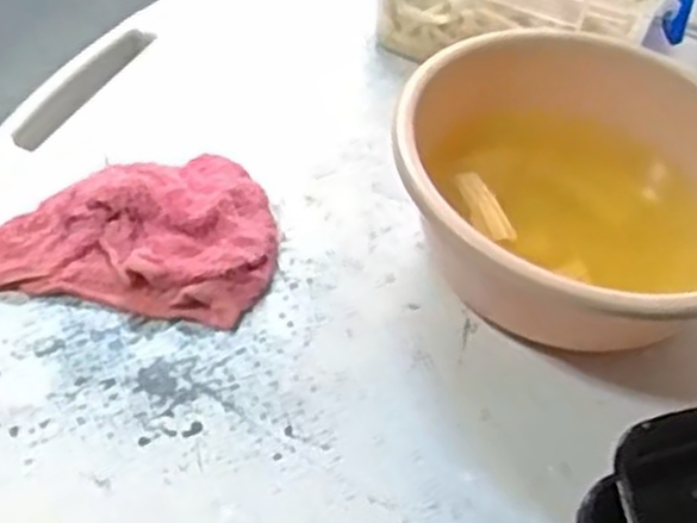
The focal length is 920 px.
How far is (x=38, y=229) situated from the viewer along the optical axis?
0.593m

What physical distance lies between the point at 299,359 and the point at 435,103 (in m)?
0.257

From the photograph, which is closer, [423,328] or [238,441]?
[238,441]

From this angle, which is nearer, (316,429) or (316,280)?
(316,429)

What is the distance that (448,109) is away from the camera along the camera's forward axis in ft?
2.330

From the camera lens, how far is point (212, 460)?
50.7 cm

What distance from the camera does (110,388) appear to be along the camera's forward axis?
53.3 cm

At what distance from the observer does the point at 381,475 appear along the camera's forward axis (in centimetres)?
51.5

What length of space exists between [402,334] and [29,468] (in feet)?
0.757

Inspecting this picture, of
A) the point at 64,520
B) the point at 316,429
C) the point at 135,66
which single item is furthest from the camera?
the point at 135,66

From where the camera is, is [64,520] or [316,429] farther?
[316,429]

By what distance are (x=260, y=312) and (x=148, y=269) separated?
0.243 ft

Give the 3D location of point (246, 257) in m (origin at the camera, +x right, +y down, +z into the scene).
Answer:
(-0.064, -0.002, 0.578)

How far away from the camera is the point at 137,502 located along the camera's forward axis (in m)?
0.488

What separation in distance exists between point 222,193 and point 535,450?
254 mm

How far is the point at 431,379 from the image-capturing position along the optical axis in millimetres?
561

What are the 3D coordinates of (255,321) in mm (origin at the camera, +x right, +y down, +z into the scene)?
(-58, 37, 577)

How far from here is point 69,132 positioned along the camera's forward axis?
68.6 cm

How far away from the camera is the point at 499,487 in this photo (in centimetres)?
51.8

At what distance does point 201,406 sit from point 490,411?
169mm

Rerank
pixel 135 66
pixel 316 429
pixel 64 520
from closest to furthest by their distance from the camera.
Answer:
pixel 64 520
pixel 316 429
pixel 135 66

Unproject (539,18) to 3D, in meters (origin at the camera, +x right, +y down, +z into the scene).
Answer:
(0.144, -0.183, 0.695)

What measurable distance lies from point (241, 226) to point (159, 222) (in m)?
0.054
